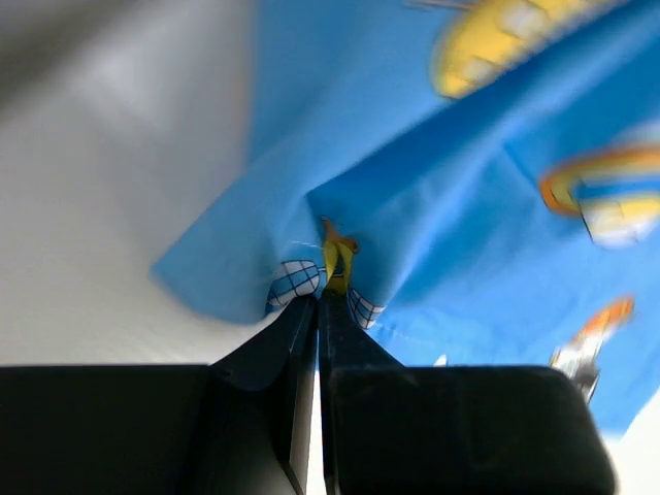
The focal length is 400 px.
How far is it from the spot at pixel column 189, row 74 over to the spot at pixel column 522, row 248, in millimetres? Digits only.
142
Depth ordering question: the spot at pixel column 189, row 74 in front of the spot at pixel column 444, row 162 relative to the camera?
yep
Check if the spot at pixel column 545, row 434 is closer to camera than the spot at pixel column 87, row 202.
yep
Range to the spot at pixel column 283, row 275, in millimetres? Digits only.
144
At what distance from the camera does the spot at pixel column 522, row 248 appear, in millimetres? Digits only.
170
